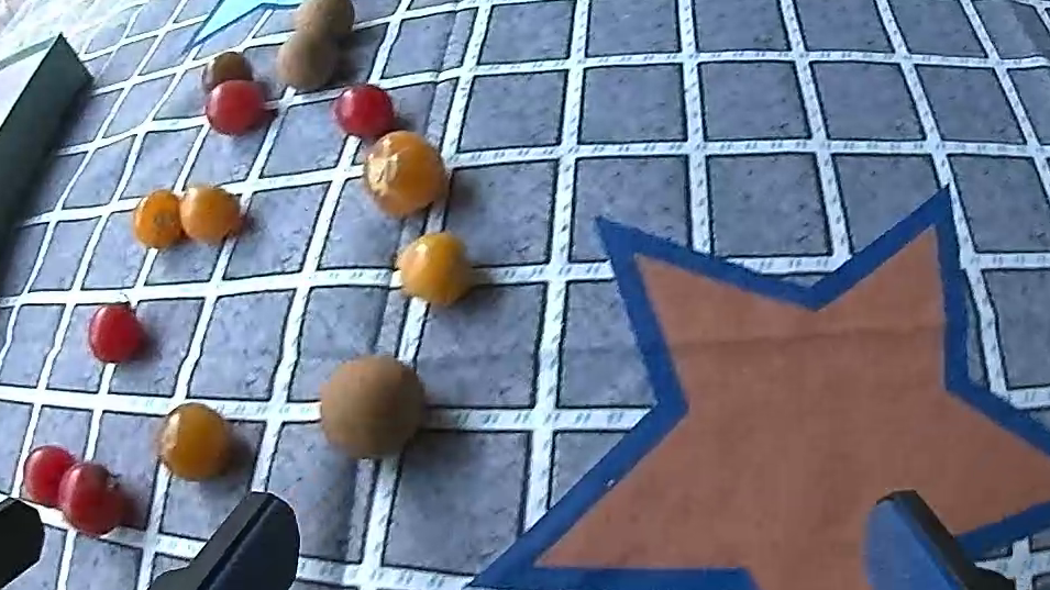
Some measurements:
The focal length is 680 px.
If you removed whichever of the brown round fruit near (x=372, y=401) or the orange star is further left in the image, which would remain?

the orange star

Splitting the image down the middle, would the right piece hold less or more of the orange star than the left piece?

more

